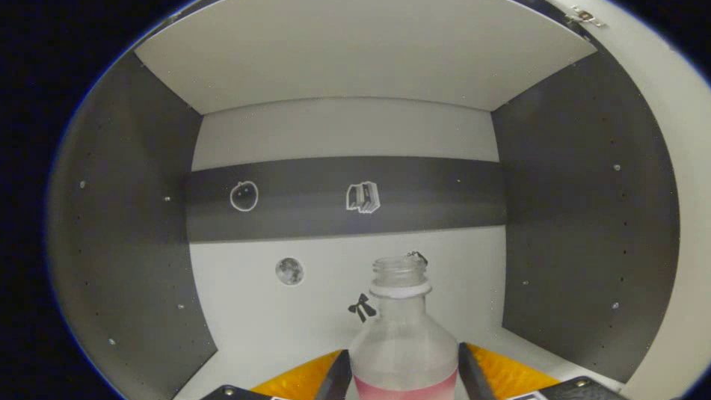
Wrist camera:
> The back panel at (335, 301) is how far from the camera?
About 299 millimetres.
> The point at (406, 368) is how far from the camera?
About 89 millimetres.
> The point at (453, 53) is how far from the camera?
About 221 millimetres.
